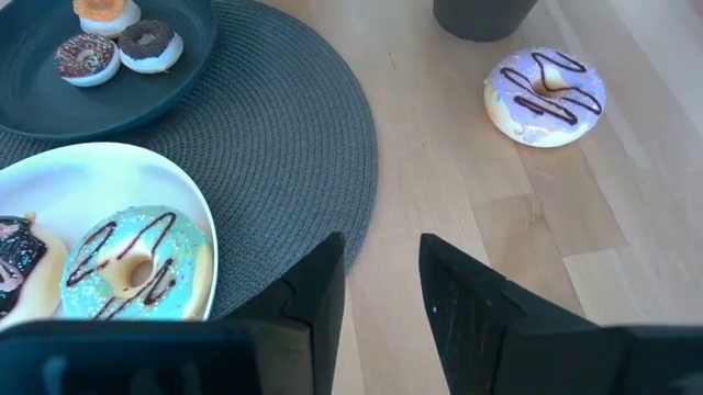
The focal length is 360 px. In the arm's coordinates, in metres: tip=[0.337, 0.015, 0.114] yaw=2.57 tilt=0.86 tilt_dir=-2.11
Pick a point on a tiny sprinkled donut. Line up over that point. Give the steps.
Tiny sprinkled donut: at (86, 56)
Spot straight below the gripper: (377, 325)
Error right in the picture ≈ -0.232 m
Error up in the picture ≈ 0.205 m
Picture right, in the arm's axes = (cos(yaw), sin(yaw)) = (cos(2.57), sin(2.57)) = (-0.841, 0.541)
Picture up, in the arm's axes = (-sin(yaw), cos(yaw)) = (-0.541, -0.841)
Move = error right × picture right + error up × picture up = -0.232 × (-0.841, 0.541) + 0.205 × (-0.541, -0.841) = (0.084, -0.298) m
Target = tip + move = (0.337, 0.015) + (0.084, -0.298) = (0.421, -0.283) m
Distance to move = √(0.084² + (-0.298)²) = 0.310 m
Lined up to begin with (within 0.02 m)? 0.310 ≥ 0.02, so no
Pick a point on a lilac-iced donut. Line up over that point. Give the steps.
Lilac-iced donut: at (543, 88)
Spot straight below the gripper: (377, 325)
Error right in the picture ≈ 0.126 m
Error up in the picture ≈ 0.159 m
Picture right, in the arm's axes = (cos(yaw), sin(yaw)) = (cos(2.57), sin(2.57)) = (-0.841, 0.541)
Picture up, in the arm's axes = (-sin(yaw), cos(yaw)) = (-0.541, -0.841)
Move = error right × picture right + error up × picture up = 0.126 × (-0.841, 0.541) + 0.159 × (-0.541, -0.841) = (-0.192, -0.066) m
Target = tip + move = (0.337, 0.015) + (-0.192, -0.066) = (0.145, -0.051) m
Distance to move = √((-0.192)² + (-0.066)²) = 0.203 m
Lined up to begin with (within 0.02 m)? 0.203 ≥ 0.02, so no
